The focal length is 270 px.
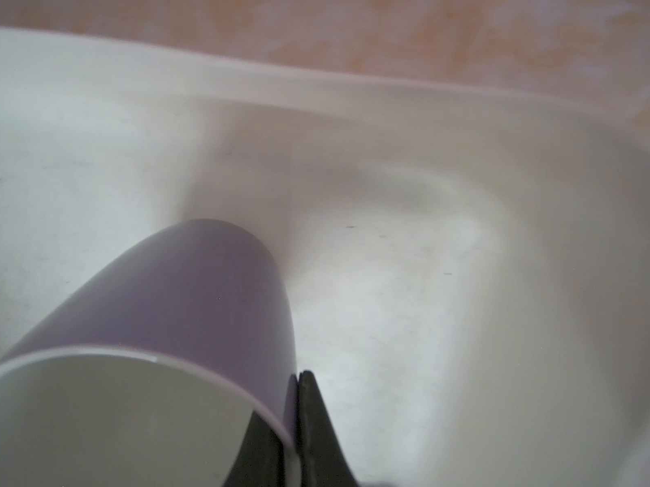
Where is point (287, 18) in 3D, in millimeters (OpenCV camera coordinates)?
(-19, -104, 129)

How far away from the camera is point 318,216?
0.150m

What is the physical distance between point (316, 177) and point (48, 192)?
6.54 inches

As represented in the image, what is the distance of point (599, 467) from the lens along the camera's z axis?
182 mm

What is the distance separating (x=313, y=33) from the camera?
131 mm

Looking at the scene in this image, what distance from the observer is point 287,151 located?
0.467 ft

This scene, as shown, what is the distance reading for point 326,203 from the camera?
0.148m

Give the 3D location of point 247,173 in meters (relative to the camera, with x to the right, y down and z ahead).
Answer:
(-0.043, -0.036, 0.145)

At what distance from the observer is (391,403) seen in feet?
0.568

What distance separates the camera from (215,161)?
143 mm

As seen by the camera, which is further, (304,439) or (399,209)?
(399,209)

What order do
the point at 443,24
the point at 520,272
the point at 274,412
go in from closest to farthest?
the point at 274,412, the point at 443,24, the point at 520,272

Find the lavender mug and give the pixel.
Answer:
(185, 286)

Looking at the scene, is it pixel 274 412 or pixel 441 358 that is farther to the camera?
pixel 441 358

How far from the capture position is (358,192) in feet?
0.481

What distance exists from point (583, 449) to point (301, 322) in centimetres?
17.2

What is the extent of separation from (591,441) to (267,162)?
0.760 ft

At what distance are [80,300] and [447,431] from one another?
0.200 metres
